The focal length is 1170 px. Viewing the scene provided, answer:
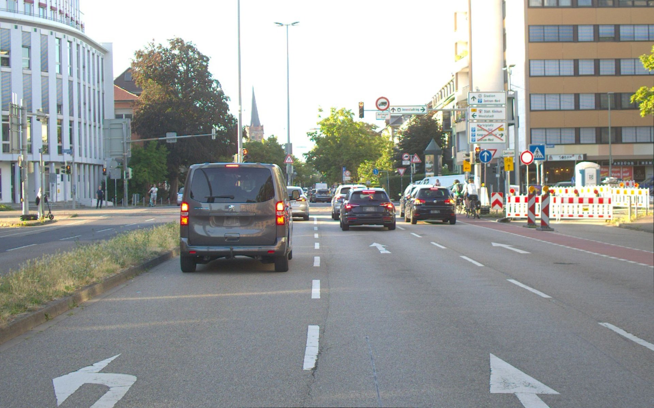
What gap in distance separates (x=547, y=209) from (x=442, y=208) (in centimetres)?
480

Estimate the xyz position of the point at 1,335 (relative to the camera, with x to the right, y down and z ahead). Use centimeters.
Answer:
(-305, 127, 1099)

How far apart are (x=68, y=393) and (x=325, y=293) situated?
26.7 ft

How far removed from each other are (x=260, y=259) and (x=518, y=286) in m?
4.62

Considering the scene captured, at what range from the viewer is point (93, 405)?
27.0ft

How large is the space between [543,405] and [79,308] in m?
7.52

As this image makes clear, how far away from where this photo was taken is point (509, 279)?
19.1 m

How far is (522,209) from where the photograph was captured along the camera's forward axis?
48.8 metres

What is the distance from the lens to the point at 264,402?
832 cm

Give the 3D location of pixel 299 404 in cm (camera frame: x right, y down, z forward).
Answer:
(-18, 145, 828)

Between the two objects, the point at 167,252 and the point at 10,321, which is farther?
the point at 167,252

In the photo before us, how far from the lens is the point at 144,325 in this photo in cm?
1284

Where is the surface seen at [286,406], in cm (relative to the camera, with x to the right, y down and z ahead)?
(-27, 145, 820)

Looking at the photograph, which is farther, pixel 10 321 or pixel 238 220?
pixel 238 220

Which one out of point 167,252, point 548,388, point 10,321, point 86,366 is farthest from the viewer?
point 167,252

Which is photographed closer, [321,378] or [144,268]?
[321,378]

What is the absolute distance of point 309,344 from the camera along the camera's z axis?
1132 cm

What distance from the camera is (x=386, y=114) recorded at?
58619mm

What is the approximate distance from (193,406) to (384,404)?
1.34 metres

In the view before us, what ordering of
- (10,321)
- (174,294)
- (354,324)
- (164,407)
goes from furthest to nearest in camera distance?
(174,294) → (354,324) → (10,321) → (164,407)

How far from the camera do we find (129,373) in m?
9.60

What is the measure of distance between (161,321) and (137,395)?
14.9 feet

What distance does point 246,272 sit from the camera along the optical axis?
20.5m
